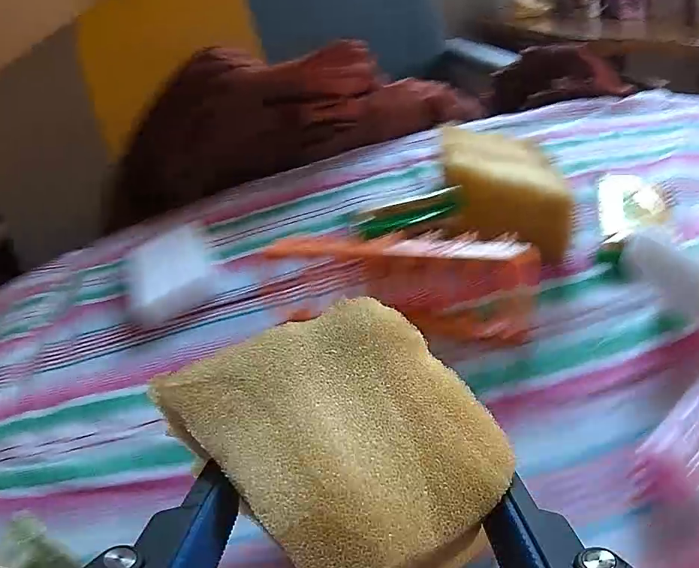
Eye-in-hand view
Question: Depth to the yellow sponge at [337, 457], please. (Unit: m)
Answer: Close to 0.100 m.

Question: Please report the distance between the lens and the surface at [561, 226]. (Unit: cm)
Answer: 23.7 cm from the camera.

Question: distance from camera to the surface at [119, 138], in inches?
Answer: It's about 34.2 in away.

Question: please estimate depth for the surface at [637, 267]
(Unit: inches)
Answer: I'd say 6.7 in.

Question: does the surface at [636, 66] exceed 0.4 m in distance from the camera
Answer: Yes

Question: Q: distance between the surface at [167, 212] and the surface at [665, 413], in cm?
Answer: Just about 45.3 cm.

